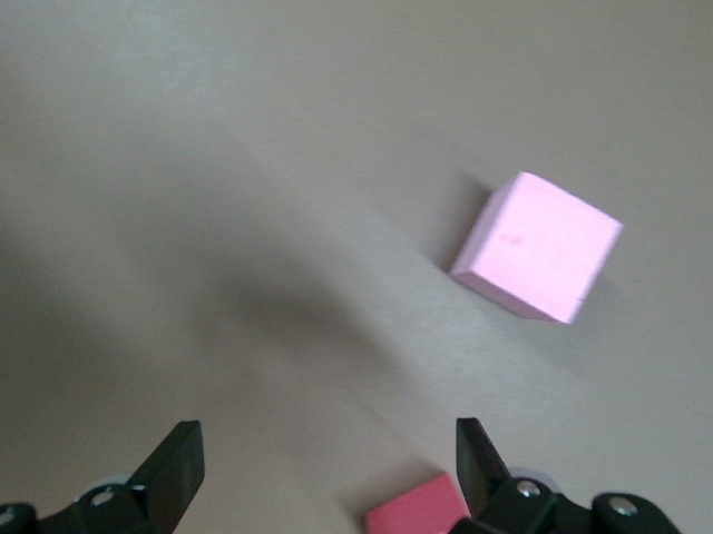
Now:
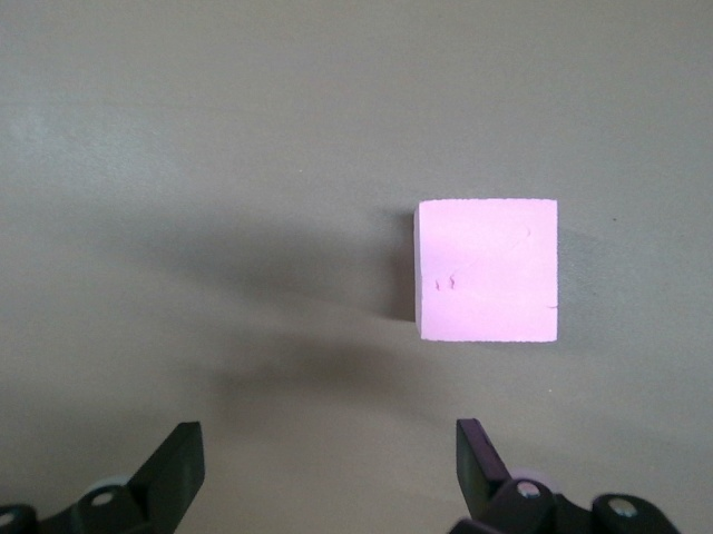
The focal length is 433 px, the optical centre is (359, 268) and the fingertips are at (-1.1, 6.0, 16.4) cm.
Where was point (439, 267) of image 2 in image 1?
[513, 225]
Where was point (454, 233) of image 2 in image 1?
[536, 206]
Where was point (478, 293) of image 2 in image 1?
[531, 259]
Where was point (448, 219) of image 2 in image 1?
[537, 194]
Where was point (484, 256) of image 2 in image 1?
[549, 234]
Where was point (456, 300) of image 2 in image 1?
[513, 255]
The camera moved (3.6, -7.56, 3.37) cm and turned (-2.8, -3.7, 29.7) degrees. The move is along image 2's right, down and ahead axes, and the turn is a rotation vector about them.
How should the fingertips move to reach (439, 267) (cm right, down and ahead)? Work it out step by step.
In image 1: (513, 225)
Lens distortion: small
Corrected for the turn = (513, 225) rotated by (2.8, 3.7, -29.7) degrees = (497, 123)
Shift in y = 123 - 267 = -144 px
Pixels from centre = 123 - 268 = -145 px
Depth = (focal length × move down - pixels from centre × move ahead) / shift = (433 × (-7.56) - (-145) × 3.37) / (-144) = (-3273.48 - (-488.65)) / (-144) = -2784.83 / (-144) = 19.3 cm
Right of the camera = (x - centre x) × depth / focal length = (439 - 359) × 19.3 / 433 = 3.6 cm
Down from the camera = (y - centre y) × depth / focal length = (267 - 268) × 19.3 / 433 = 0.0 cm
Offset = (right, down, depth) - fingertips = (3.6, 0.0, 19.3) - (-1.1, 6.0, 16.4) = (4.7, -6.0, 2.9) cm
Between the fingers? no
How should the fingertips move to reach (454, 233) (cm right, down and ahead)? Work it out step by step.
In image 1: (536, 206)
Lens distortion: small
Corrected for the turn = (536, 206) rotated by (2.8, 3.7, -29.7) degrees = (509, 93)
Shift in y = 93 - 233 = -140 px
Pixels from centre = 93 - 268 = -175 px
Depth = (focal length × move down - pixels from centre × move ahead) / shift = (433 × (-7.56) - (-175) × 3.37) / (-140) = (-3273.48 - (-589.75)) / (-140) = -2683.73 / (-140) = 19.2 cm
Right of the camera = (x - centre x) × depth / focal length = (454 - 359) × 19.2 / 433 = 4.2 cm
Down from the camera = (y - centre y) × depth / focal length = (233 - 268) × 19.2 / 433 = -1.6 cm
Offset = (right, down, depth) - fingertips = (4.2, -1.6, 19.2) - (-1.1, 6.0, 16.4) = (5.3, -7.6, 2.8) cm
Between the fingers? no
